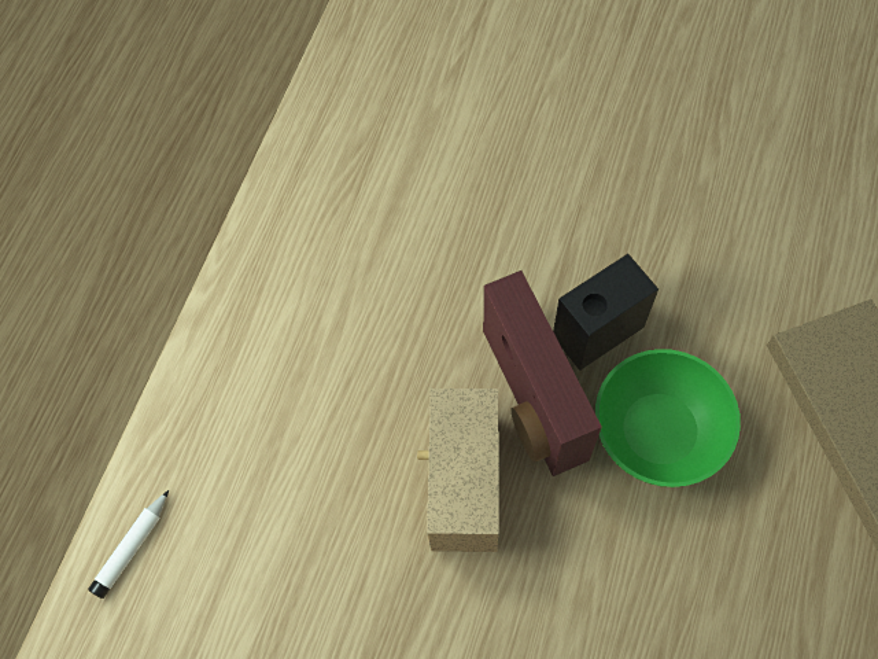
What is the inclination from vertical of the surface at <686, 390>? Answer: 49 degrees
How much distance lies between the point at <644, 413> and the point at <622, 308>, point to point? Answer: 9 centimetres
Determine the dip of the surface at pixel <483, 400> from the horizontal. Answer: 0 degrees
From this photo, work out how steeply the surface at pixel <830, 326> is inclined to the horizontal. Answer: 0 degrees
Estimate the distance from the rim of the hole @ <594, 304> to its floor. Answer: 1 centimetre
